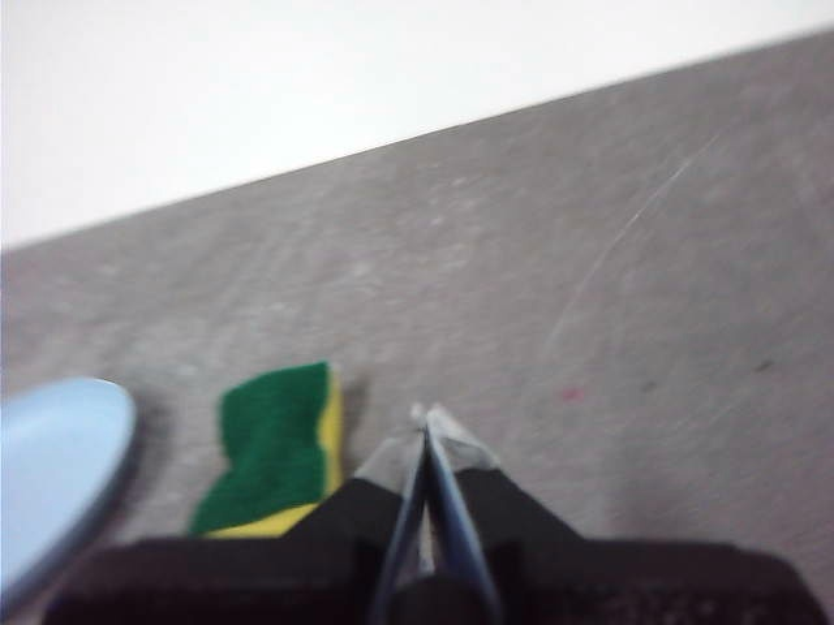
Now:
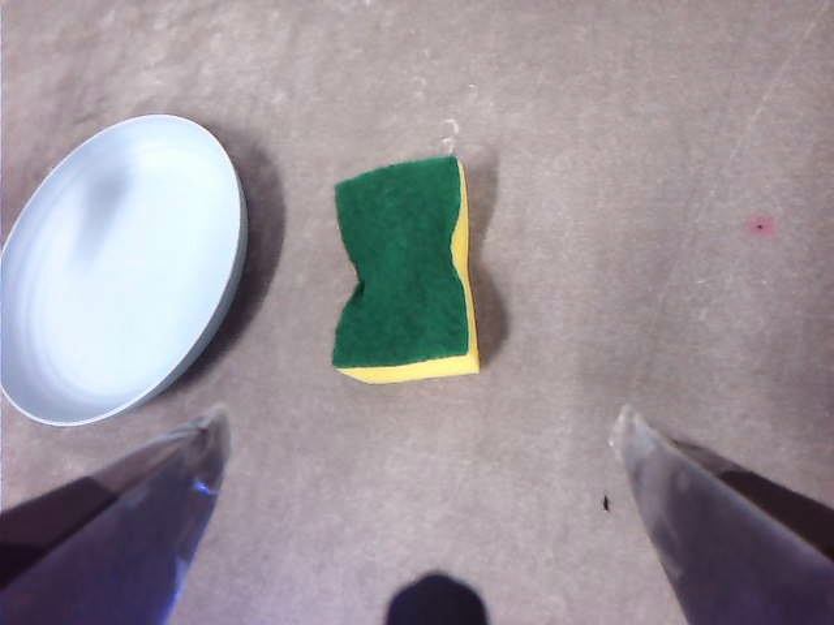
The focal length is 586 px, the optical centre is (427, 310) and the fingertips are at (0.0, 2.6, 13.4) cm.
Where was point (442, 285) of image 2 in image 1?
[307, 453]
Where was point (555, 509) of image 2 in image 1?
out of view
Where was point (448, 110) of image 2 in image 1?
[331, 358]
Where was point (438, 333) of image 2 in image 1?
[296, 483]
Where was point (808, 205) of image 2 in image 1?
[602, 377]
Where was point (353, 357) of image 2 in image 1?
[211, 520]
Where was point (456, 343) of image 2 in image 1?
[312, 487]
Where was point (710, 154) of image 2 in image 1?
[528, 357]
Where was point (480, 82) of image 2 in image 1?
[356, 340]
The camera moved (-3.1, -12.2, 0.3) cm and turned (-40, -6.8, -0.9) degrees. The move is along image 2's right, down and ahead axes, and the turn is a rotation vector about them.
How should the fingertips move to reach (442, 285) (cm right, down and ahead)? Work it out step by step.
In image 1: (307, 453)
Lens distortion: small
With the camera's turn undone = (307, 453) rotated by (40, 6.8, 0.9) degrees = (375, 20)
Disparity in y = 20 - 285 = -265 px
Pixels from centre = 20 - 310 = -290 px
Depth = (focal length * move down - pixels from centre * move ahead) / disparity = (586 * (-12.2) - (-290) * 0.3) / (-265) = (-7149.2 - (-87)) / (-265) = -7062.2 / (-265) = 26.6 cm
Right of the camera = (x - centre x) * depth / focal length = (442 - 427) * 26.6 / 586 = 0.7 cm
Down from the camera = (y - centre y) * depth / focal length = (285 - 310) * 26.6 / 586 = -1.1 cm
Offset = (right, down, depth) - fingertips = (0.7, -1.1, 26.6) - (0.0, 2.6, 13.4) = (0.7, -3.7, 13.2) cm
Is that point where the fingertips would close? no
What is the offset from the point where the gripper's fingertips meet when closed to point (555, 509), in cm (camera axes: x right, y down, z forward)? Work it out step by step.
In image 1: out of view, so can't triangulate
Depth by eye: about 24.6 cm
Right of the camera = (x - centre x) * depth / focal length = (555 - 427) * 24.6 / 586 = 5.4 cm
Down from the camera = (y - centre y) * depth / focal length = (509 - 310) * 24.6 / 586 = 8.4 cm
Offset = (right, down, depth) - fingertips = (5.4, 8.4, 24.6) - (0.0, 2.6, 13.4) = (5.4, 5.8, 11.2) cm
Is that point where the fingertips would close? no
